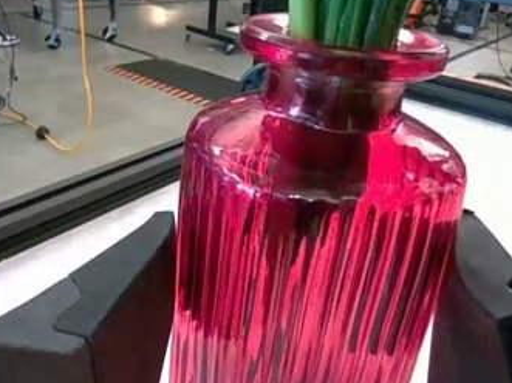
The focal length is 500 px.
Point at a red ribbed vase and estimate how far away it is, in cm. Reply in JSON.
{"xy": [320, 198], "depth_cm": 8.2}
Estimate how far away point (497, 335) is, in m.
0.065
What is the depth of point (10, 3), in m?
4.558
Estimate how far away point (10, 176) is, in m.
1.967
